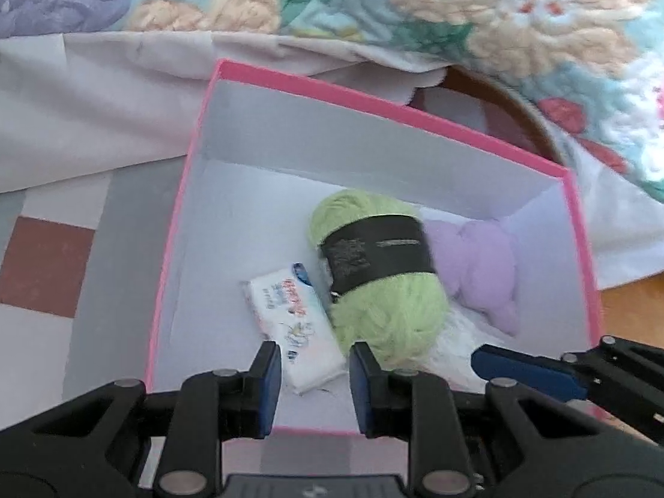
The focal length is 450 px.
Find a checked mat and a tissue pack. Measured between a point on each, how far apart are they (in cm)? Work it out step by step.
Checked mat: at (38, 269), depth ~ 27.4 cm
Tissue pack: at (294, 327), depth ~ 29.2 cm
Offset across the image ~ 18.5 cm
Depth offset = 29.2 - 27.4 = 1.8 cm
Distance = sqrt(offset across the image**2 + depth offset**2) = sqrt(18.5**2 + 1.8**2) = 18.6 cm
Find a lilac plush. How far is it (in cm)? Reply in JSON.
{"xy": [485, 269], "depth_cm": 34.2}
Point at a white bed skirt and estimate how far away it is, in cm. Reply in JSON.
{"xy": [8, 119], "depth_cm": 23.9}
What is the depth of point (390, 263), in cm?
27.4
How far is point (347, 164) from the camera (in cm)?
34.0
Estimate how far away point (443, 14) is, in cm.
24.7
